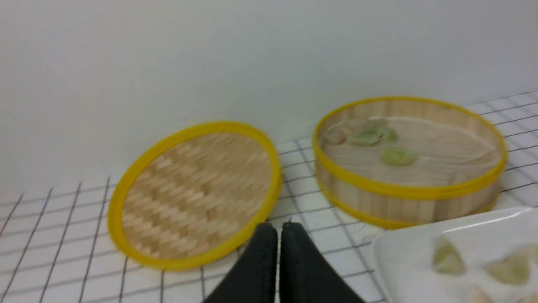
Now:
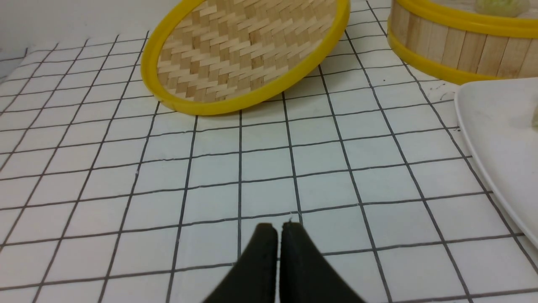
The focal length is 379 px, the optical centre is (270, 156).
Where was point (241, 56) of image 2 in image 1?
[196, 207]
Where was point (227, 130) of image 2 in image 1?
[191, 285]
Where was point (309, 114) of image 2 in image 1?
hidden
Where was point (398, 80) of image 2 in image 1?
[328, 224]
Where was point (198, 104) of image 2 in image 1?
[163, 260]
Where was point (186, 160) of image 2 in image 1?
out of view
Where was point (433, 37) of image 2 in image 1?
[350, 192]
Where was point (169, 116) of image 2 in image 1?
[137, 273]
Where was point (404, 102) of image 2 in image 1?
[334, 247]
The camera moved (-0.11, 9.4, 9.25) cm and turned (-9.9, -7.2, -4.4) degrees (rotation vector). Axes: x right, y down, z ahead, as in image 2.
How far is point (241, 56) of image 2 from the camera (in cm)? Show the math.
Same point in image 1: (196, 207)
Lens distortion: small
With the camera's turn undone = (196, 207) rotated by (9.9, 7.2, 4.4) degrees = (244, 137)
Parallax in y = 137 − 56 = 81 px
Pixels from centre = 137 − 156 = -19 px
Depth = (focal length × move down − pixels from centre × move ahead) ÷ parallax = (379 × 9.4 − (-19) × 9.25) ÷ 81 = (3562.6 − (-175.75)) ÷ 81 = 3738.35 ÷ 81 = 46.2 cm
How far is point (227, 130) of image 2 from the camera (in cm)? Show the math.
Same point in image 1: (191, 285)
Lens distortion: small
With the camera's turn undone = (191, 285) rotated by (9.9, 7.2, 4.4) degrees = (235, 209)
Parallax in y = 209 − 130 = 79 px
Pixels from centre = 209 − 156 = 53 px
Depth = (focal length × move down − pixels from centre × move ahead) ÷ parallax = (379 × 9.4 − 53 × 9.25) ÷ 79 = (3562.6 − 490.25) ÷ 79 = 3072.35 ÷ 79 = 38.9 cm
